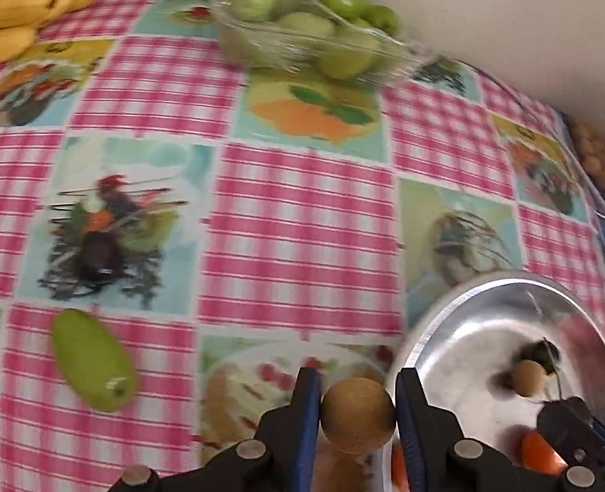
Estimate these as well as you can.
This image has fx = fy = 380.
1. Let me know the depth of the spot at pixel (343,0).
Maybe 26.8 cm.
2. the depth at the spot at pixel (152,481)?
It's about 6.2 cm away.
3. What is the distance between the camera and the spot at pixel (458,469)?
Depth: 6.3 cm.
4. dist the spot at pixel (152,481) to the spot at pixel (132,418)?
About 12.9 cm apart.
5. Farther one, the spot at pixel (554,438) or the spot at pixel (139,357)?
The spot at pixel (139,357) lies farther out.
